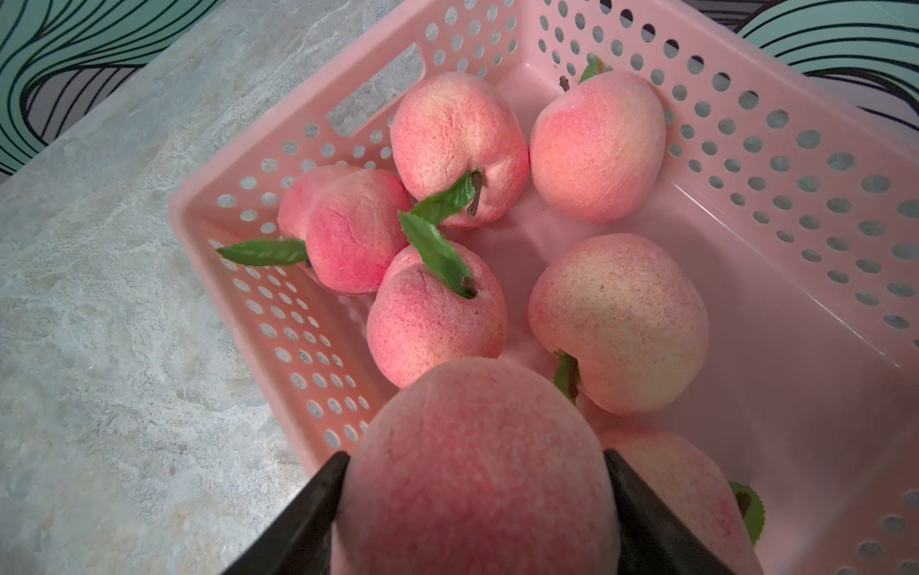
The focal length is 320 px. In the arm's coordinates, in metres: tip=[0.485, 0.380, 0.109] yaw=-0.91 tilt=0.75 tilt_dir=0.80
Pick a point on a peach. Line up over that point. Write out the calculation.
Peach: pixel (480, 488)
Spot straight below the gripper: (467, 469)
Gap right in the picture ≈ 0.006 m
Gap up in the picture ≈ 0.003 m
Picture right, in the arm's axes = (cos(yaw), sin(yaw)) = (cos(-0.91), sin(-0.91)) = (0.614, -0.790)
Picture up, in the arm's axes = (-sin(yaw), cos(yaw)) = (0.790, 0.614)
Move = gap right × picture right + gap up × picture up = 0.006 × (0.614, -0.790) + 0.003 × (0.790, 0.614) = (0.006, -0.003) m
New position = tip + move = (0.485, 0.380) + (0.006, -0.003) = (0.491, 0.377) m
Length of the move = √(0.006² + (-0.003)²) = 0.007 m
Lined up already (within 0.02 m)? 0.007 < 0.02, so yes
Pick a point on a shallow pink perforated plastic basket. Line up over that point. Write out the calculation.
Shallow pink perforated plastic basket: pixel (780, 210)
Spot straight below the gripper: (467, 469)
Gap right in the picture ≈ 0.156 m
Gap up in the picture ≈ 0.107 m
Picture right, in the arm's axes = (cos(yaw), sin(yaw)) = (cos(-0.91), sin(-0.91)) = (0.614, -0.790)
Picture up, in the arm's axes = (-sin(yaw), cos(yaw)) = (0.790, 0.614)
Move = gap right × picture right + gap up × picture up = 0.156 × (0.614, -0.790) + 0.107 × (0.790, 0.614) = (0.180, -0.058) m
New position = tip + move = (0.485, 0.380) + (0.180, -0.058) = (0.665, 0.322) m
Length of the move = √(0.180² + (-0.058)²) = 0.189 m
Lined up already (within 0.02 m)? 0.189 ≥ 0.02, so no
